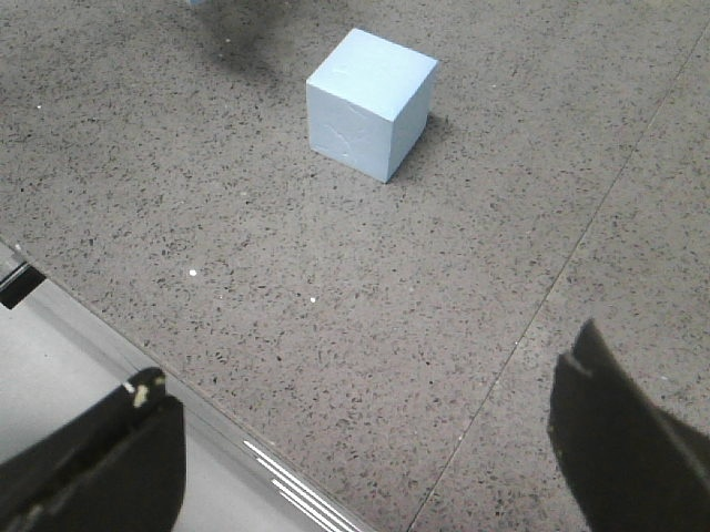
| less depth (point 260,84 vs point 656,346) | point 656,346 |
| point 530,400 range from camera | 29.0 centimeters |
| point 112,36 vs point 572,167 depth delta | 5.8 centimeters |
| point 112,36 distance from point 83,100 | 7.0 centimeters |
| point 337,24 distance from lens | 44.4 centimeters |
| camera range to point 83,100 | 39.4 centimeters |
